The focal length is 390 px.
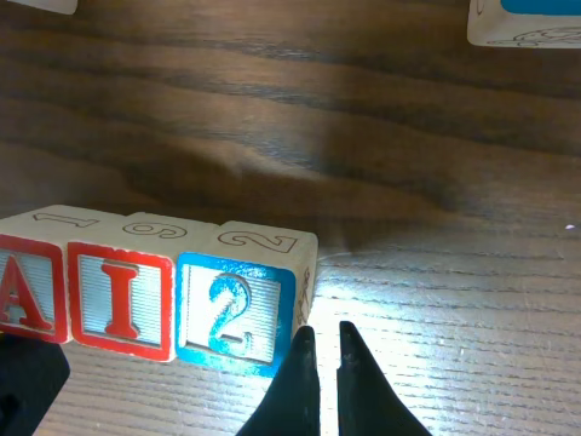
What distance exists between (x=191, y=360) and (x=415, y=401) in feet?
0.237

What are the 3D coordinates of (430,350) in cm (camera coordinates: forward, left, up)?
(11.8, -4.3, -4.1)

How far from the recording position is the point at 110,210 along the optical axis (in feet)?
0.427

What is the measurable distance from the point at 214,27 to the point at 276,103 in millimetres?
27

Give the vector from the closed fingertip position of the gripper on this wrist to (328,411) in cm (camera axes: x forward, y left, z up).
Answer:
(3.6, -0.7, -3.0)

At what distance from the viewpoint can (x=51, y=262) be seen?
0.336 feet

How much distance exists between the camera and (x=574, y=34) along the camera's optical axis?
0.251 feet

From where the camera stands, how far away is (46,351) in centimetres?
11.4

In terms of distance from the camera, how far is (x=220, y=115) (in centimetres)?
11.5

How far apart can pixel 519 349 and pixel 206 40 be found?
0.416ft

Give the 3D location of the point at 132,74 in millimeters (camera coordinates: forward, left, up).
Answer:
(118, 46, 42)

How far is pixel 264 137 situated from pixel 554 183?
0.080m

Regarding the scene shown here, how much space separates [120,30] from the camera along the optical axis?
11.6 cm

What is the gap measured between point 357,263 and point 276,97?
0.053 meters

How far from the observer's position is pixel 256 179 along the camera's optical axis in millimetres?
117

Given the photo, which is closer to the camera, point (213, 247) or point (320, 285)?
point (213, 247)

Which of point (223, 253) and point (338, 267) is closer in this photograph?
point (223, 253)

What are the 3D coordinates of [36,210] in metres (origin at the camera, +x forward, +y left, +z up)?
(0.126, 0.078, 0.002)

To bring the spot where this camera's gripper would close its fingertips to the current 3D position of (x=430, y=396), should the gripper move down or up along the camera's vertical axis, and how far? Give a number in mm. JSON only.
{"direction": "down", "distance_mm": 22}

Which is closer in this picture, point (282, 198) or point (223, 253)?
point (223, 253)

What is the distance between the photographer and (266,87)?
4.33 inches

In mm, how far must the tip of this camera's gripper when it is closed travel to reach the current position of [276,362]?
9

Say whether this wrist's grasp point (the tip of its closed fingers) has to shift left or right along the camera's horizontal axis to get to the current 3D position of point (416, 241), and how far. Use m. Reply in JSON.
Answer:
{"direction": "right", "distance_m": 0.030}

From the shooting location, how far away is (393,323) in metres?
0.118

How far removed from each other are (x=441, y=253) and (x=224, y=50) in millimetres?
84
